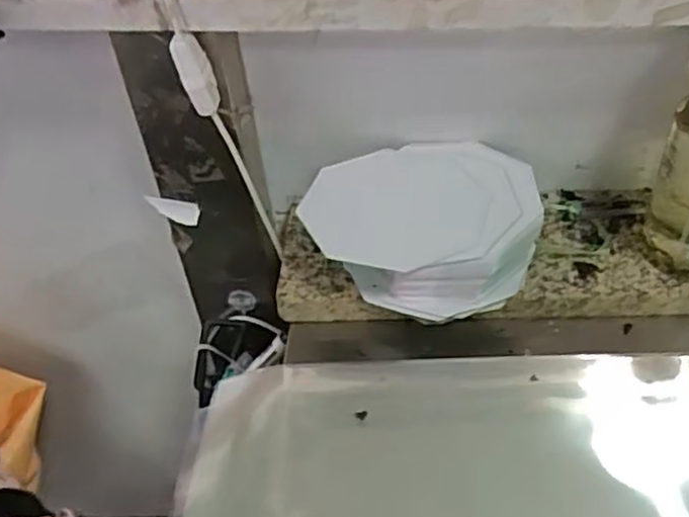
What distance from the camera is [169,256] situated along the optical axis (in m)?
0.69

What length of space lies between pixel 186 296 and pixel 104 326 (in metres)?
0.10

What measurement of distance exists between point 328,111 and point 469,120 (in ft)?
0.39

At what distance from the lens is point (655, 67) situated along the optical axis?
0.53m

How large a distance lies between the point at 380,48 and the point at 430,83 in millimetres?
48

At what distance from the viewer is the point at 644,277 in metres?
0.54

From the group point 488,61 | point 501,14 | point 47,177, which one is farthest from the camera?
point 47,177

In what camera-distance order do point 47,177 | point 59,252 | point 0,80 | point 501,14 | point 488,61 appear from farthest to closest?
point 59,252, point 47,177, point 0,80, point 488,61, point 501,14

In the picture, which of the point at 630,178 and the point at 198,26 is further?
the point at 630,178

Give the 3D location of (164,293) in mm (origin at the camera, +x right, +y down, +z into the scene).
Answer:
(-180, 35, 735)

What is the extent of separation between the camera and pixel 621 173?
61.9cm

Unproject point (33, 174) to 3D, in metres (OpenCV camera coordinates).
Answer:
(-0.270, -0.075, 0.645)

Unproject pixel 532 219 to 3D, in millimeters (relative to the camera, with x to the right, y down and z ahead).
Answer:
(143, -30, 519)

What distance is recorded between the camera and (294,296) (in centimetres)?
55.4

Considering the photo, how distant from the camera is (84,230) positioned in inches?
27.08

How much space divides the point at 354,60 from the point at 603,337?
29.6 centimetres

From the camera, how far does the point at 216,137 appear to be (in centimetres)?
52.5

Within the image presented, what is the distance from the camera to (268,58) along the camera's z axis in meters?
0.55

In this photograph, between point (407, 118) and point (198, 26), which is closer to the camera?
point (198, 26)

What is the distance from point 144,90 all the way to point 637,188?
0.43m

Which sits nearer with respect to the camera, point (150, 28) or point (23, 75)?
point (150, 28)

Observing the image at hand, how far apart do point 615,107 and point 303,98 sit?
0.26 m

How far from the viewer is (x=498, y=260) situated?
49.1 cm
